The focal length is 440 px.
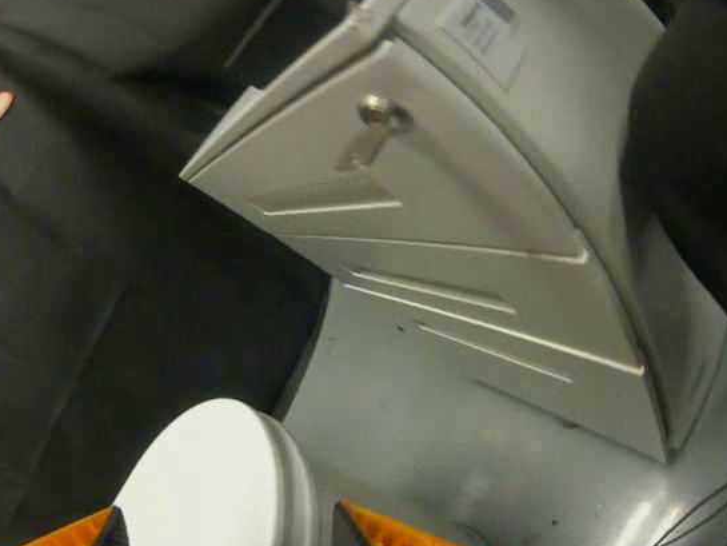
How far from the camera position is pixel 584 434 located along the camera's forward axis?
53.1 centimetres

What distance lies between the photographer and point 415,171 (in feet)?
0.647

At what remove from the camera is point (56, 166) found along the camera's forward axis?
2.876 ft

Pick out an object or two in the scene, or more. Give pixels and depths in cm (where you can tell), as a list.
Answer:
- metal door handle [371, 128]
- grey corner cabinet [435, 218]: 23.5 cm
- shiny grey floor [502, 433]: 62.9 cm
- white toilet lid [198, 539]

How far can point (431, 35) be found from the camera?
0.122 metres

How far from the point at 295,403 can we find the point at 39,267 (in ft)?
2.424

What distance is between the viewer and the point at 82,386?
80.4cm

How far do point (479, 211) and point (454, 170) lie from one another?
3.0cm

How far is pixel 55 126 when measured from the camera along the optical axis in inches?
35.08

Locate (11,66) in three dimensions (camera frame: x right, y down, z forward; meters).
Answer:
(-0.895, -0.740, 0.805)

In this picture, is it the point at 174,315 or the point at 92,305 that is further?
the point at 174,315

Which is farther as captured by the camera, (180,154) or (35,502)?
(180,154)

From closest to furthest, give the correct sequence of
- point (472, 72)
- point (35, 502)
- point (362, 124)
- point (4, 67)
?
point (472, 72) < point (362, 124) < point (35, 502) < point (4, 67)

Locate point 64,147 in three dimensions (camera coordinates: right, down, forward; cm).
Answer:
(-73.0, -40.9, 89.9)

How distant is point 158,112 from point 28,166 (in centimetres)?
37.5

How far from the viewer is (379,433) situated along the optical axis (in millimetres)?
798

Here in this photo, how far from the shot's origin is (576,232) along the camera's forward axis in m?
0.170

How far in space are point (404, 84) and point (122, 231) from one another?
3.314 feet
